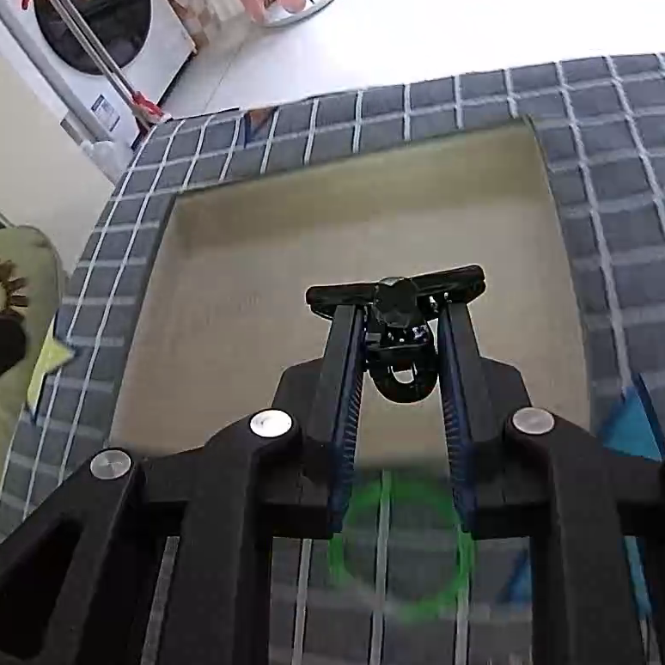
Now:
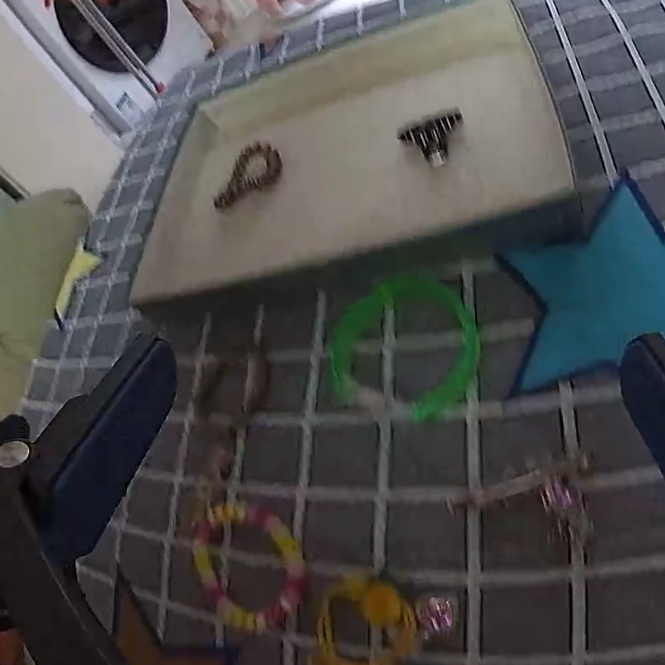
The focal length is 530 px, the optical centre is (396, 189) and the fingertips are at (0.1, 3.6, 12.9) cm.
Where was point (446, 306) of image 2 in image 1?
[443, 511]
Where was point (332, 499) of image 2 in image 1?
out of view
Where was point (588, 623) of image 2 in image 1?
out of view
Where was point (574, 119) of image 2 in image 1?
[593, 304]
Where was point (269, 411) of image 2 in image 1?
[264, 580]
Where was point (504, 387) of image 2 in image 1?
[495, 590]
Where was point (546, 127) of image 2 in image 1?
[563, 312]
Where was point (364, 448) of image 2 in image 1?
[357, 632]
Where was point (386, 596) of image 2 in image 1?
out of view
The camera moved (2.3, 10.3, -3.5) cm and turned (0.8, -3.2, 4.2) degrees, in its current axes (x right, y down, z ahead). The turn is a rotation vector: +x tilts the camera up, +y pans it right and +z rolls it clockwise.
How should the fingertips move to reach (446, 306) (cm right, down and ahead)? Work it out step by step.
In image 1: (443, 511)
Lens distortion: too large to triangulate
Depth by eye ≈ 26.4 cm
Right of the camera = (x - centre x) * depth / focal length = (446 - 396) * 26.4 / 530 = 2.5 cm
Down from the camera = (y - centre y) * depth / focal length = (306 - 189) * 26.4 / 530 = 5.8 cm
From the fingertips = (right, down, depth) - fingertips = (2.5, 5.8, 26.4) - (0.1, 3.6, 12.9) = (2.4, 2.2, 13.5) cm
Between the fingers? no
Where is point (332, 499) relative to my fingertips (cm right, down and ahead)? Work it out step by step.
In image 1: out of view, so can't triangulate
Depth by eye ≈ 21.8 cm
Right of the camera ≈ -3.0 cm
Down from the camera ≈ 14.6 cm
From the fingertips = (right, down, depth) - fingertips = (-3.0, 14.6, 21.8) - (0.1, 3.6, 12.9) = (-3.1, 11.0, 8.9) cm
Between the fingers? no
